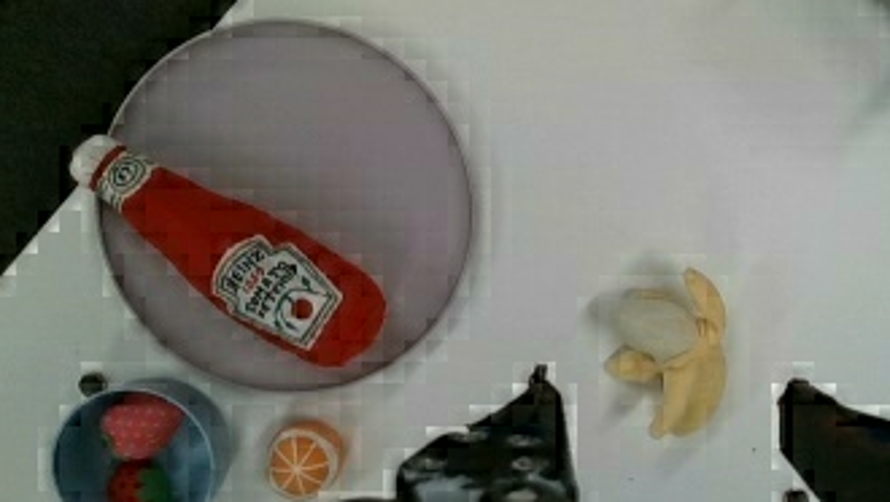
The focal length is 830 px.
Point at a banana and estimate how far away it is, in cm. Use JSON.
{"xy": [672, 349], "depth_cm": 56.9}
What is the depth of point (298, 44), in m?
0.574
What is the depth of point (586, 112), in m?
0.590
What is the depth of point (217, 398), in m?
0.577
